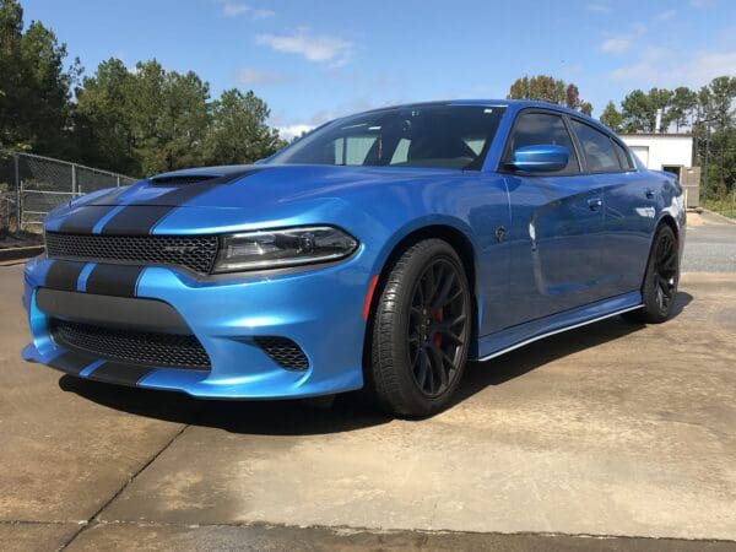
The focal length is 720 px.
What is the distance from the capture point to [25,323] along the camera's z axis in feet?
17.6

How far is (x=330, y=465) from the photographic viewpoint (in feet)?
8.99

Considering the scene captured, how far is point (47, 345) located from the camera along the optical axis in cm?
335

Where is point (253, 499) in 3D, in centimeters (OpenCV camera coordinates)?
(-39, 77, 246)

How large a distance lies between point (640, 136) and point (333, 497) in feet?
130

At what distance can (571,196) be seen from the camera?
4.22 m

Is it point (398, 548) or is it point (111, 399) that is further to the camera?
point (111, 399)

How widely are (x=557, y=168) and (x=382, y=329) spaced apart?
159 centimetres

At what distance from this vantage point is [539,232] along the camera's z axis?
153 inches

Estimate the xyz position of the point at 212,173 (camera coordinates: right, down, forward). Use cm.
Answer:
(-73, -48, 339)

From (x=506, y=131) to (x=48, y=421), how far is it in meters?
2.76

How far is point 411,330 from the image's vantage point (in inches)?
125

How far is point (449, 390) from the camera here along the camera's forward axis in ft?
11.0

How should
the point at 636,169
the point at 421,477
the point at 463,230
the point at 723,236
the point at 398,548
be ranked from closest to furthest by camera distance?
the point at 398,548
the point at 421,477
the point at 463,230
the point at 636,169
the point at 723,236

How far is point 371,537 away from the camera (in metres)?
2.19

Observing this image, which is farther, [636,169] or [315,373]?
[636,169]

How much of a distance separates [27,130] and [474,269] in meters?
37.6

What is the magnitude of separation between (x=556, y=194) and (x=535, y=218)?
1.10 feet

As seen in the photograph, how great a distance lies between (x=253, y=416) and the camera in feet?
10.9

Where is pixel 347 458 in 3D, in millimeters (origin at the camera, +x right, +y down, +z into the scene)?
(-79, 713, 2811)

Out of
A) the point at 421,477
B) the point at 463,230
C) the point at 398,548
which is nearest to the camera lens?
the point at 398,548

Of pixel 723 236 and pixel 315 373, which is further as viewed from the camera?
pixel 723 236

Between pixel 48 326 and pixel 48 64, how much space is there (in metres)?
39.7
